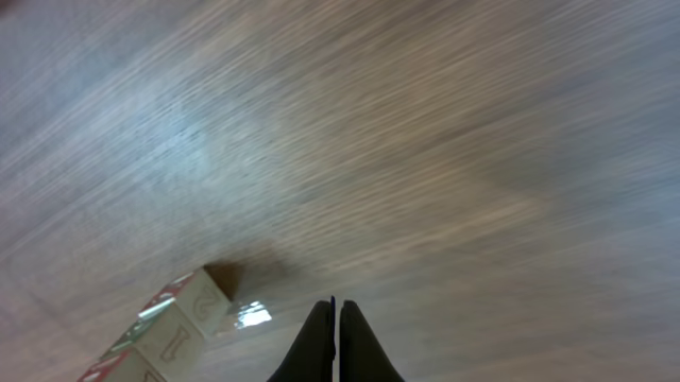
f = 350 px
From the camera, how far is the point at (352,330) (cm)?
approximately 7.3 cm

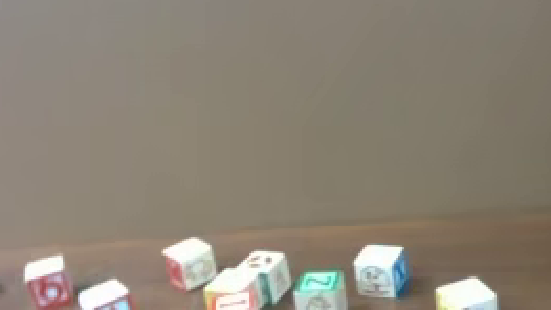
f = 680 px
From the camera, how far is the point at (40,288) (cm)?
approximately 57.7 cm

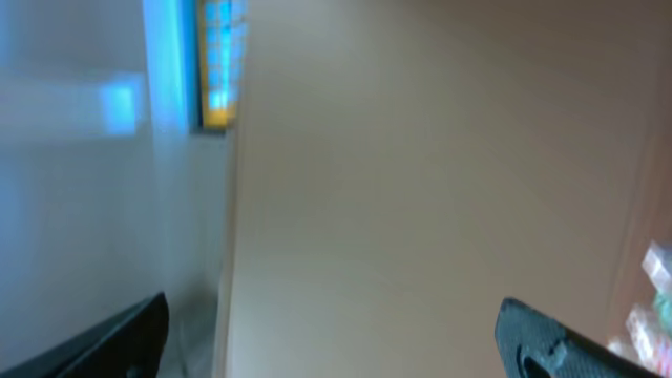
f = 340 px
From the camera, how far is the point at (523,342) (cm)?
approximately 8.2 cm

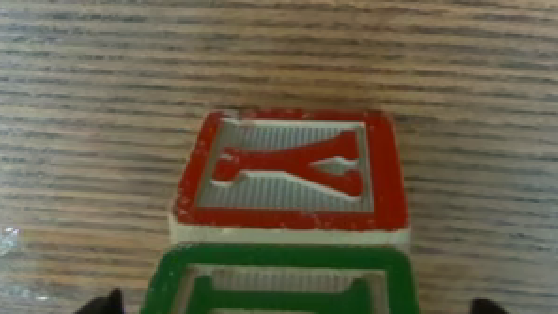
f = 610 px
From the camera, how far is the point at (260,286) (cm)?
approximately 7.0 cm

